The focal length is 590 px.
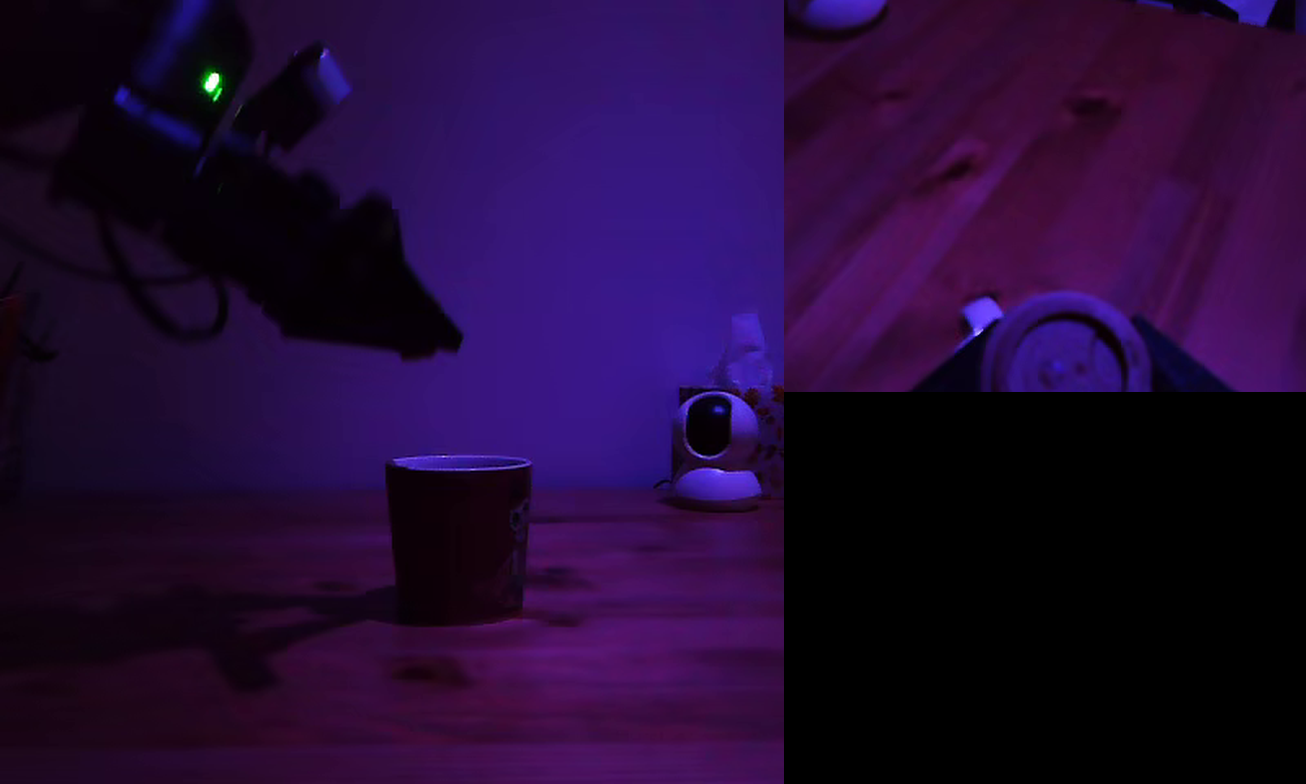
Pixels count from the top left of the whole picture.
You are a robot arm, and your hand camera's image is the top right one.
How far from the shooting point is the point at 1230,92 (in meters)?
0.431

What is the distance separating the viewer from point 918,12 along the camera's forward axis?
524 millimetres

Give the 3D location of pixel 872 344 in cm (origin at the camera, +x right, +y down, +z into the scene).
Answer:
(-8.8, 7.5, 29.6)

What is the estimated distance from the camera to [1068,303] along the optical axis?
0.354 ft

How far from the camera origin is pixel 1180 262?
12.83 inches

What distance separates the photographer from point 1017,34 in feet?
1.624

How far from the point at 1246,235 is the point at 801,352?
0.815ft

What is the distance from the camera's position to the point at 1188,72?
17.74 inches

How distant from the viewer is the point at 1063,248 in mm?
335

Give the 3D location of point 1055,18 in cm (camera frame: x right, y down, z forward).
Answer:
(0.9, -15.3, 51.0)

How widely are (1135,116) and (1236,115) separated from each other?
7.0 cm

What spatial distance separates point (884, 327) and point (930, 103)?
0.189 meters

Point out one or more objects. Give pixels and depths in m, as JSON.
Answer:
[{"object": "capsule", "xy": [1067, 379], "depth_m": 0.100}]

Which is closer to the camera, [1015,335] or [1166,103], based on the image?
[1015,335]

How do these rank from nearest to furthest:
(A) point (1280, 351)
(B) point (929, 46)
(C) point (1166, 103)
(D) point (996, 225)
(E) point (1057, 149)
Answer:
(A) point (1280, 351) < (D) point (996, 225) < (E) point (1057, 149) < (C) point (1166, 103) < (B) point (929, 46)

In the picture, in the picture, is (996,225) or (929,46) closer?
(996,225)

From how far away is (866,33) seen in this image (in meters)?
0.501

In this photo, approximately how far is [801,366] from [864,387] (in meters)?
0.035
